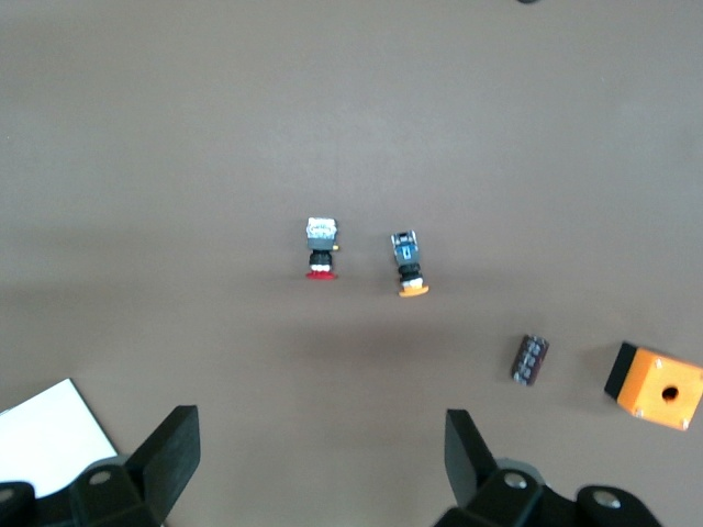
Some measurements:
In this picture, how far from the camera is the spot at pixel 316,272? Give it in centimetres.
55.0 centimetres

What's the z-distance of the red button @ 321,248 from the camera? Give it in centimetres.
54.3 centimetres

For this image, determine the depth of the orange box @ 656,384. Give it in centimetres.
51.9 centimetres

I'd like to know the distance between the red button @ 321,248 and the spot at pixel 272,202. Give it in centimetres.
9.1 centimetres

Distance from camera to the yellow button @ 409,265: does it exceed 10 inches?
yes

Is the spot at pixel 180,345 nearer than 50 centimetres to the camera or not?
no

